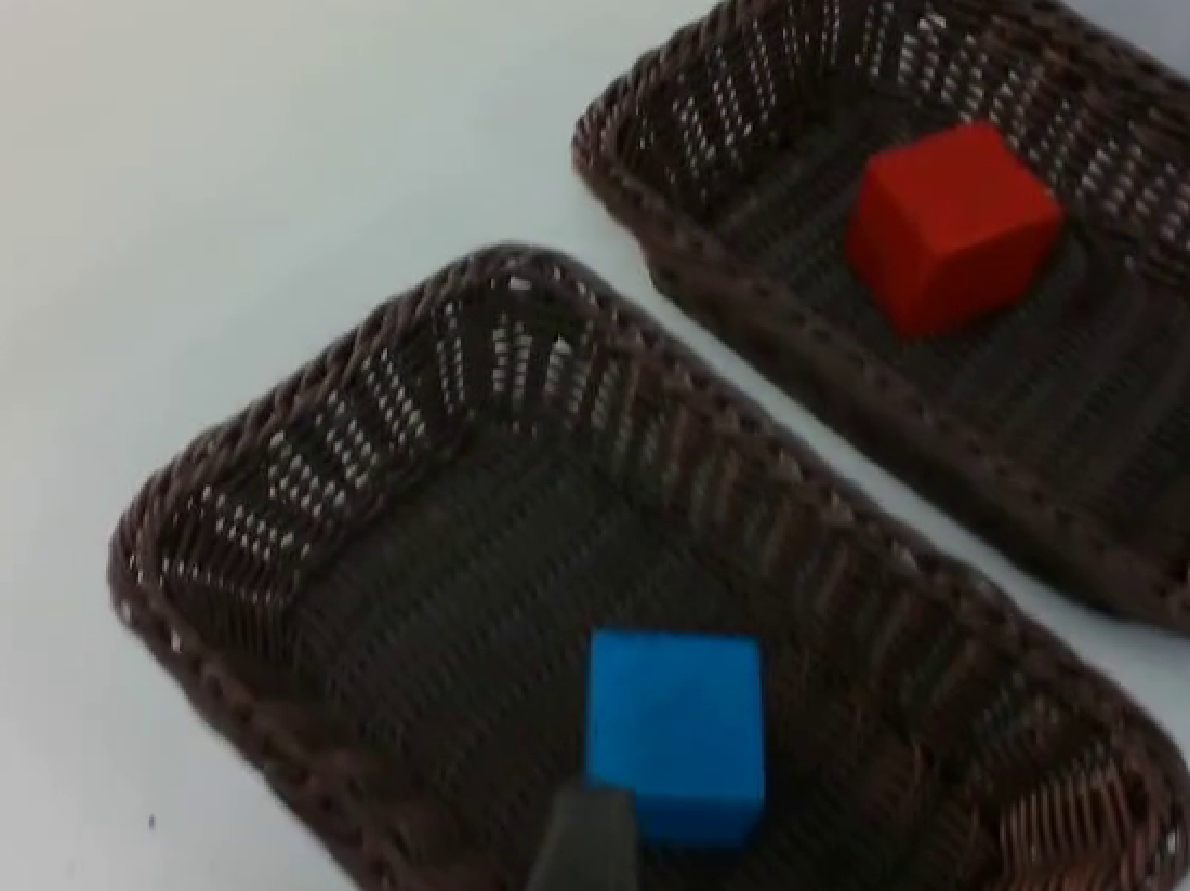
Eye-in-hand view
[request] Does a tool sliding straight from the blue cube @ x=673, y=727 to the red cube @ x=953, y=228 move toward the image's left edge?
A) no
B) yes
[reply] A
[request] Which side edge of the image does the red cube @ x=953, y=228 manage to be nearer to than the blue cube @ x=673, y=727, left or right?
A) left
B) right
[reply] B
